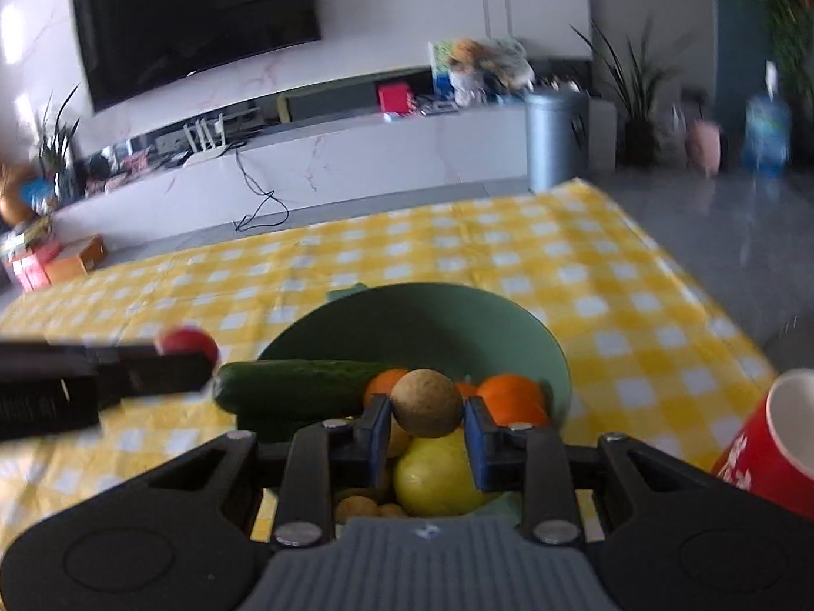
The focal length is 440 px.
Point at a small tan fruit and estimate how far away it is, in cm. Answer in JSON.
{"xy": [427, 400], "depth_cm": 13.2}
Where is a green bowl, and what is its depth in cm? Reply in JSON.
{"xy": [459, 331], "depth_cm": 32.8}
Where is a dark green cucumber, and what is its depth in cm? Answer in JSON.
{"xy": [300, 392], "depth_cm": 24.5}
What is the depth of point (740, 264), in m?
1.131
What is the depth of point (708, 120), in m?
1.905
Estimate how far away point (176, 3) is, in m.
1.338
